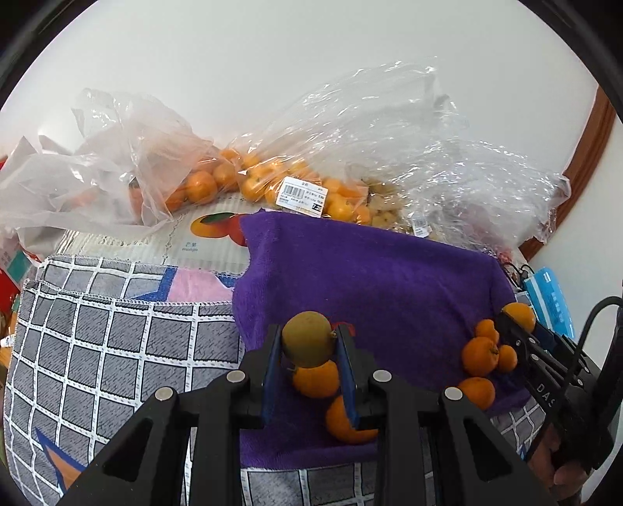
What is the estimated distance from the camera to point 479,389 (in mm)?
152

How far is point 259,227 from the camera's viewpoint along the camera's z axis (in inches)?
8.54

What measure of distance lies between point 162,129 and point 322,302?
0.702ft

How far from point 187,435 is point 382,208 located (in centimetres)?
29.3

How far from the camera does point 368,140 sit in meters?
0.251

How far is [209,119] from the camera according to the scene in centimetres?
26.6

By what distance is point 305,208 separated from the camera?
10.56 inches

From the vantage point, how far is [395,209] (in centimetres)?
27.4

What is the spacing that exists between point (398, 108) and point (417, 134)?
0.047 metres

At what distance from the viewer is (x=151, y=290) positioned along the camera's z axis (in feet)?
0.596

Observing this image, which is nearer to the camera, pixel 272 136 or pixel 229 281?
pixel 229 281

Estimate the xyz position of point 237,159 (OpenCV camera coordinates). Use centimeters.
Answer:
(-8.8, -14.0, 27.1)

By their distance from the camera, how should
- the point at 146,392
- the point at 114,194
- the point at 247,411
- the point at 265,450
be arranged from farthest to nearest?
1. the point at 114,194
2. the point at 146,392
3. the point at 265,450
4. the point at 247,411

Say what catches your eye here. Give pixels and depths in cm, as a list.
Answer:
- purple towel (370, 280): 24.2 cm
- checked cloth (117, 343): 14.6 cm
- round greenish-brown fruit (308, 339): 10.5 cm

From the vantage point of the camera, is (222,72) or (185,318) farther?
(222,72)

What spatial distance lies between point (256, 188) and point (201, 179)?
6.9 centimetres

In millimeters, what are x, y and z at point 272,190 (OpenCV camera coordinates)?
(-41, -94, 270)

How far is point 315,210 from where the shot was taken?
0.266 metres
